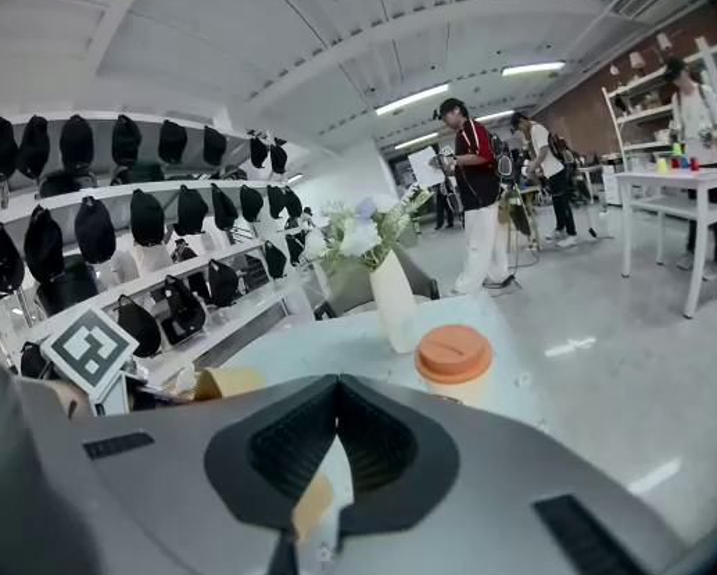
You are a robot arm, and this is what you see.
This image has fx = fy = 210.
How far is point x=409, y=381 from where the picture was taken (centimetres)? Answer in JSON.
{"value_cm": 33.6}
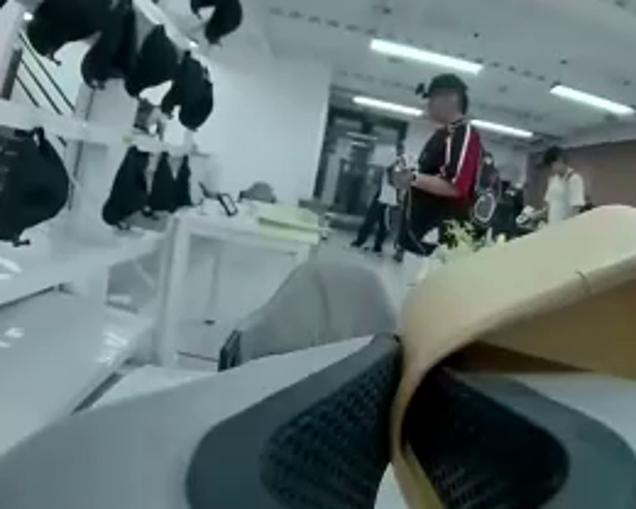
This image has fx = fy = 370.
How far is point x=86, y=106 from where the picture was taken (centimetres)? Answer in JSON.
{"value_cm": 167.6}
